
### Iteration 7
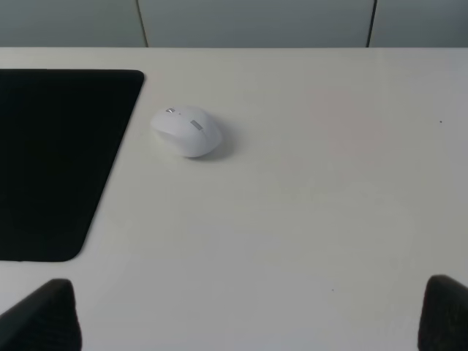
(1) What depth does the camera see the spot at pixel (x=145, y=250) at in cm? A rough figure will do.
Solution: 43 cm
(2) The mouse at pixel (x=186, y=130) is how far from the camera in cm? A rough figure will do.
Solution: 50 cm
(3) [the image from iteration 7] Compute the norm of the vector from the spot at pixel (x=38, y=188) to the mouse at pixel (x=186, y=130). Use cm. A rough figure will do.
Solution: 17 cm
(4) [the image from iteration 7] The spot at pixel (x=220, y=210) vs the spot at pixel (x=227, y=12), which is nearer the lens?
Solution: the spot at pixel (x=220, y=210)

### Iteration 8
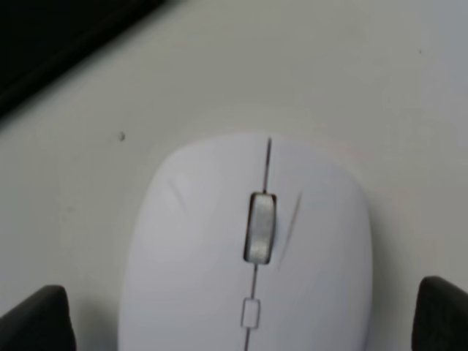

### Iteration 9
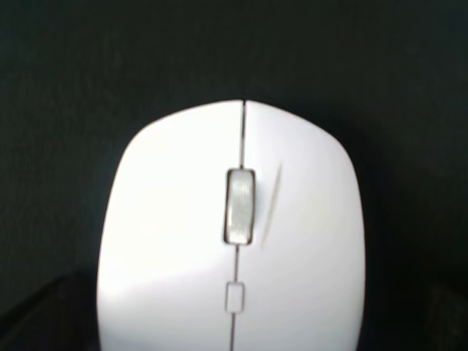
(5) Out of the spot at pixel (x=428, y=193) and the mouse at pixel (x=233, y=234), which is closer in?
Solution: the mouse at pixel (x=233, y=234)
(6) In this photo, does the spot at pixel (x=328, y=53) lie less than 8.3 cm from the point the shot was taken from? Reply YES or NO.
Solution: NO
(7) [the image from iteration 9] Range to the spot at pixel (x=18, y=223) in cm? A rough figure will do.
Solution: 12 cm
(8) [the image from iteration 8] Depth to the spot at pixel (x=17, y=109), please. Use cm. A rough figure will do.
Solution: 14 cm
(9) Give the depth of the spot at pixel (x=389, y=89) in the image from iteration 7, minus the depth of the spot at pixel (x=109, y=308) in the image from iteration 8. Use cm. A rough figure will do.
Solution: 43 cm
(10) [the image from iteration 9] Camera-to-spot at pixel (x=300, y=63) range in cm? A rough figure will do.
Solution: 12 cm
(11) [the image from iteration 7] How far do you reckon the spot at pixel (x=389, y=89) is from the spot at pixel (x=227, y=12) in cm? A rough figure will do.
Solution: 29 cm
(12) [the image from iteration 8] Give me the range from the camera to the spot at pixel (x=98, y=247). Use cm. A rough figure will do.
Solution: 15 cm
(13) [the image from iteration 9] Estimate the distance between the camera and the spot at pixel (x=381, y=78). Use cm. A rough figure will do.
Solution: 13 cm
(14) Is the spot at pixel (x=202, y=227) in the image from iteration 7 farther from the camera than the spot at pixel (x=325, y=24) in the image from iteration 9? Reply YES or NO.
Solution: YES
